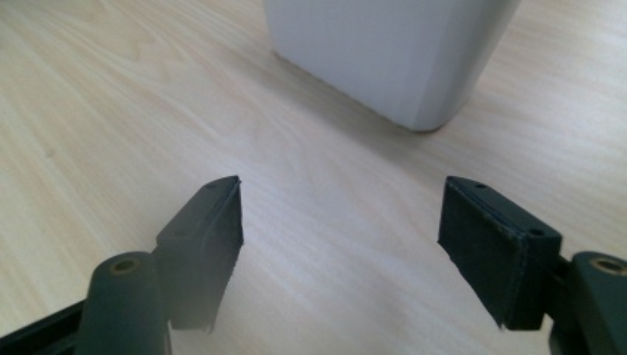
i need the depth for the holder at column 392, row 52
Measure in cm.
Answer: Around 16.1 cm
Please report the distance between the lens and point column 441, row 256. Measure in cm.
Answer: Around 16.1 cm
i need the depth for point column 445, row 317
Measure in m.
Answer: Around 0.147 m
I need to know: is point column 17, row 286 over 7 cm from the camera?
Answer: Yes
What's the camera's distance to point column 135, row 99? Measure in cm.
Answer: Around 22.5 cm
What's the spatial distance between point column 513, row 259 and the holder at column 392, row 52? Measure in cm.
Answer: Around 12.3 cm
